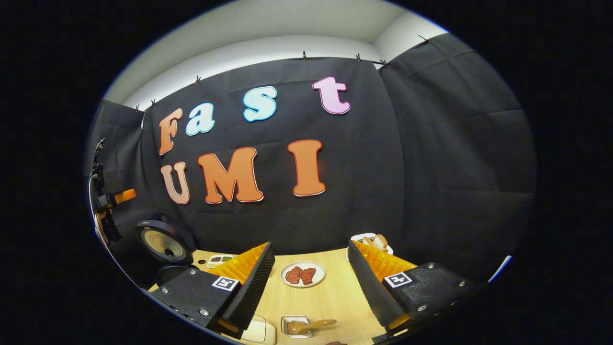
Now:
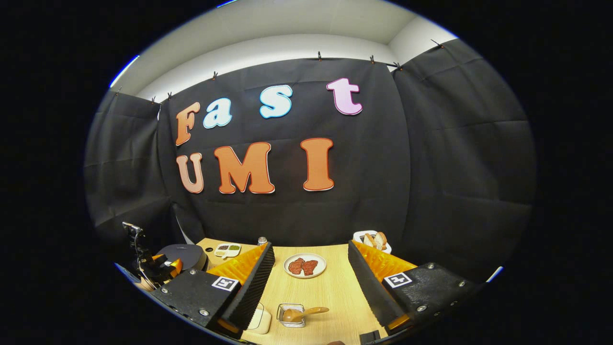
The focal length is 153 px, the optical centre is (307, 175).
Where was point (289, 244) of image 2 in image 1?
[285, 253]
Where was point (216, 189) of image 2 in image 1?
[203, 199]
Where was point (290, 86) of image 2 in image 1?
[275, 87]
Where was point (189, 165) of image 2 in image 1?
[173, 175]
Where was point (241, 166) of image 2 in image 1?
[226, 174]
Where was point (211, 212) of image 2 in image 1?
[200, 223]
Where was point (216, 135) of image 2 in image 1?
[199, 142]
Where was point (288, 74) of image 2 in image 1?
[272, 74]
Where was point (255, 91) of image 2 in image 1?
[238, 94]
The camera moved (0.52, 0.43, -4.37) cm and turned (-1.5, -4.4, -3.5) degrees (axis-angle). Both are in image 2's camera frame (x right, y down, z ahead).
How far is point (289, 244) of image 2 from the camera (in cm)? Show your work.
Match in image 1: (285, 253)
Lens distortion: too large to triangulate
Depth ~ 85.1 cm
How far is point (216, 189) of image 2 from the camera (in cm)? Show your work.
Match in image 1: (203, 199)
Lens distortion: too large to triangulate
Depth ~ 84.1 cm
